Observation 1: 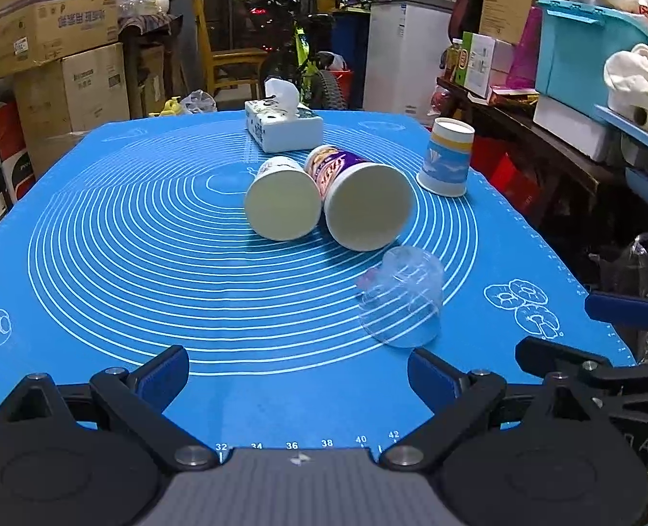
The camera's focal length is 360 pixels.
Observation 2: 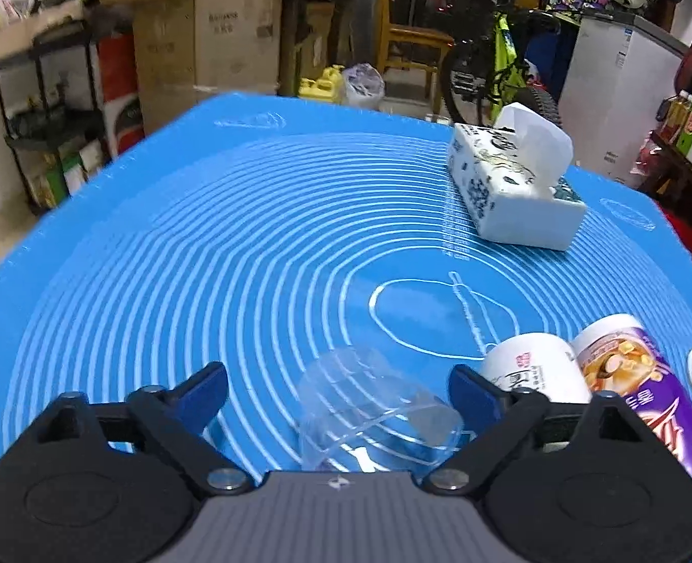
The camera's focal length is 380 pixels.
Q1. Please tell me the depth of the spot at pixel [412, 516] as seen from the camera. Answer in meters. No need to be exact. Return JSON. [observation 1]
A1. {"estimate_m": 0.04}

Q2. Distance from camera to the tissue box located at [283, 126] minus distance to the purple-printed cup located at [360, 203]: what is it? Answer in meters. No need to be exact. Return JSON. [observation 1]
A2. {"estimate_m": 0.18}

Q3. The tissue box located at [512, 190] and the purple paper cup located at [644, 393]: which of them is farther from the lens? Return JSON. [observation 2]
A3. {"estimate": "tissue box"}

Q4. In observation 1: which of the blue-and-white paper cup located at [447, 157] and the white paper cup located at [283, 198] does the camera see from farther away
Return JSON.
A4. {"estimate": "blue-and-white paper cup"}

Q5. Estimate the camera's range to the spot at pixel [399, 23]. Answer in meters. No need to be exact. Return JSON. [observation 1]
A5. {"estimate_m": 1.34}

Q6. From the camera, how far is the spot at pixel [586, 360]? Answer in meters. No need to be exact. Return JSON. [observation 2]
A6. {"estimate_m": 0.16}

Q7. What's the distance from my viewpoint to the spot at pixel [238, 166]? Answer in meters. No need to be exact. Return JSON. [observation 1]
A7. {"estimate_m": 0.45}

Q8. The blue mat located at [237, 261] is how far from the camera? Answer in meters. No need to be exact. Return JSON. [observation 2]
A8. {"estimate_m": 0.24}

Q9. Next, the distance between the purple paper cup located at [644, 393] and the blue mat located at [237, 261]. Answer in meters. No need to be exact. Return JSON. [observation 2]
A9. {"estimate_m": 0.25}

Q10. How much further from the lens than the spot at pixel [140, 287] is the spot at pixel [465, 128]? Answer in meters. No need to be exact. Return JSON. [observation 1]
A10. {"estimate_m": 0.14}

